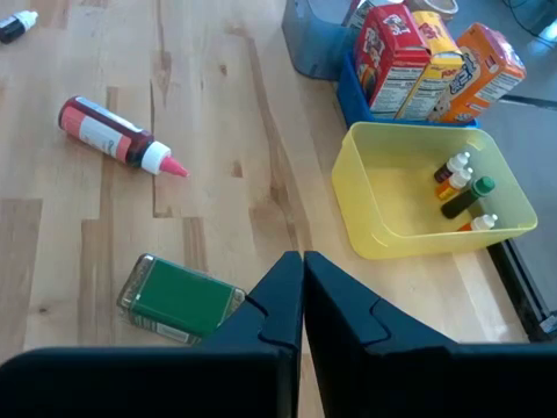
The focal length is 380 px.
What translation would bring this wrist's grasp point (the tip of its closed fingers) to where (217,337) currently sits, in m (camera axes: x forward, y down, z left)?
(-0.049, 0.002, 0.019)

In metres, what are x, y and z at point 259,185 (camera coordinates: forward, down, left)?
(0.381, -0.024, 0.019)

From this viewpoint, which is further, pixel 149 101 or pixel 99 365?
pixel 149 101

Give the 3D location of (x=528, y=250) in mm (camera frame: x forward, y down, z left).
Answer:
(1313, 143, -867)

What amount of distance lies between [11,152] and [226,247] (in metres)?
0.204

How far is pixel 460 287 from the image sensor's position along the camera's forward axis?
1.277ft

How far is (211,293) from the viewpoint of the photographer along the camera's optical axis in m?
0.270

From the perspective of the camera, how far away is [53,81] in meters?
0.370

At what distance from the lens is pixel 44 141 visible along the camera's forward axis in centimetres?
33.6

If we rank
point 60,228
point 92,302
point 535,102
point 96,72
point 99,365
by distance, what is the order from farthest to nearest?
point 535,102 → point 96,72 → point 60,228 → point 92,302 → point 99,365

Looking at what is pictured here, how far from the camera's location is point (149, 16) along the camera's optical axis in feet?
1.502

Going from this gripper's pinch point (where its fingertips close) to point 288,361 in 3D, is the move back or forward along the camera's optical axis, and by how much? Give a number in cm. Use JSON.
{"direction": "back", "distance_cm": 6.9}

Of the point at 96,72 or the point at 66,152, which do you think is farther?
the point at 96,72

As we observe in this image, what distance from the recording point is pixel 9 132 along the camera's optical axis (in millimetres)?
330

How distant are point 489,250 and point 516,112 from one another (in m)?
1.647

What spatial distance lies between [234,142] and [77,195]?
0.525 feet

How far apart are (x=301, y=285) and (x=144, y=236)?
26.5 cm

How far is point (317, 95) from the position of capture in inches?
18.68

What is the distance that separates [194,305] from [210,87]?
0.265 metres

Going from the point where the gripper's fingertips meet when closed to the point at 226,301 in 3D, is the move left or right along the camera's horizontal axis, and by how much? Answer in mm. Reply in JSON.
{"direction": "left", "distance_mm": 46}

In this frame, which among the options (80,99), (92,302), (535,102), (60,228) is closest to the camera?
(92,302)

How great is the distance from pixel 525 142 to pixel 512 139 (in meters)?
0.070

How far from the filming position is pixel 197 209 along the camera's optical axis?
13.67 inches

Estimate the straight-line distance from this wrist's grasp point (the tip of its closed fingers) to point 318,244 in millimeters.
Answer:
259

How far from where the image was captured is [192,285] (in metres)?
0.269

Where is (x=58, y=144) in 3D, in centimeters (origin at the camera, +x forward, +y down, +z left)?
(33.8, -5.8, 19.9)

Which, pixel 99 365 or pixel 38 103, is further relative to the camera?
pixel 38 103
